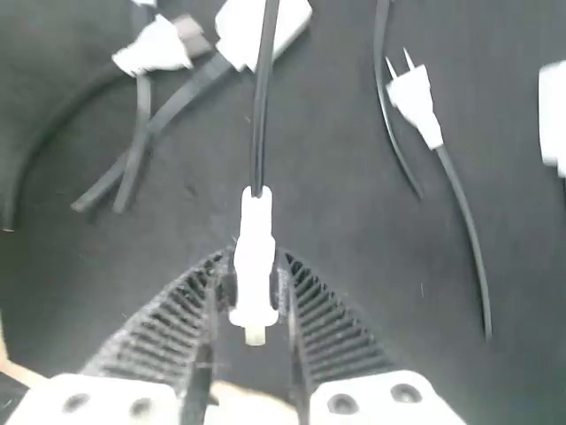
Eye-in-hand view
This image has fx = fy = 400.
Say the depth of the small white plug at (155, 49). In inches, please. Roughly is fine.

10 inches from the camera.

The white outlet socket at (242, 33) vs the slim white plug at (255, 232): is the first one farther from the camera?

yes

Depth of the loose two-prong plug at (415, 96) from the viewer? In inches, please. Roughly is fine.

Estimated at 10 inches.

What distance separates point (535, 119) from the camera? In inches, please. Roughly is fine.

It's 10 inches away.

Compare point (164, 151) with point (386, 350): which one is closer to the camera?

Point (386, 350), by the look of it.

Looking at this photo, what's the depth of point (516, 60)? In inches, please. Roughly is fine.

10 inches.

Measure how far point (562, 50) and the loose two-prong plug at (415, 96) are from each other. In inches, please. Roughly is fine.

~4 inches

